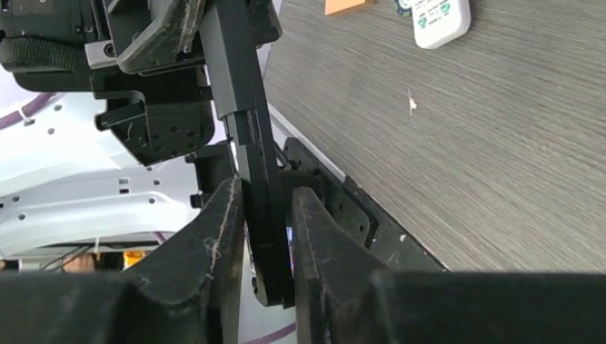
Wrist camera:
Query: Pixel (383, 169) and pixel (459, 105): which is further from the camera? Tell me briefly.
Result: I'd go with pixel (383, 169).
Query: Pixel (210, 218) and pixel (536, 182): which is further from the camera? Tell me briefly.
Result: I'd go with pixel (536, 182).
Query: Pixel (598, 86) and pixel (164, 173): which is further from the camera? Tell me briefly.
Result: I'd go with pixel (164, 173).
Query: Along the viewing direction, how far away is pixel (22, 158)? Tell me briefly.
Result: I'd estimate 0.325m.
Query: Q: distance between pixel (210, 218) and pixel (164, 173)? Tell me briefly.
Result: Looks like 0.345m.
